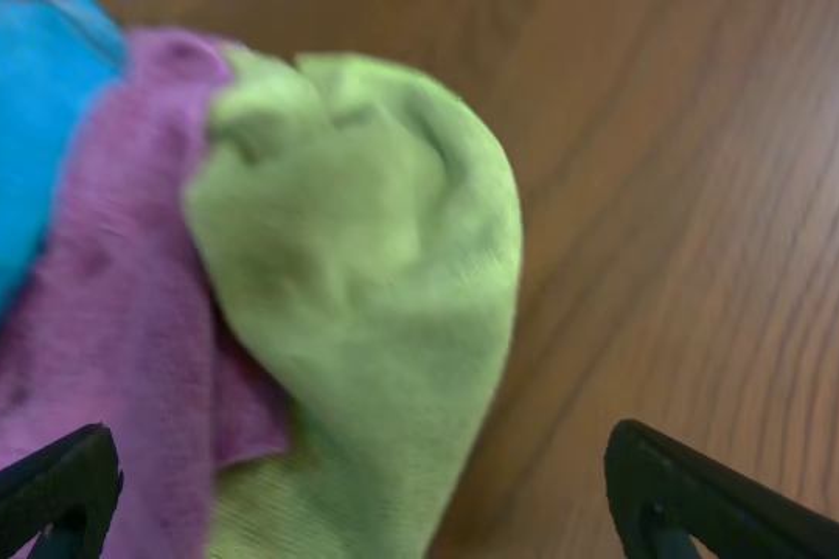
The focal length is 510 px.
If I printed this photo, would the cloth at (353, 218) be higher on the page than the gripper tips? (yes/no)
yes

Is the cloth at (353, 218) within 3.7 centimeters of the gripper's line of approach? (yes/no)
yes

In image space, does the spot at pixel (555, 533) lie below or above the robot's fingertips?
below

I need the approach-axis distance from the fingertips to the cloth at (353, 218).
approximately 3.7 inches

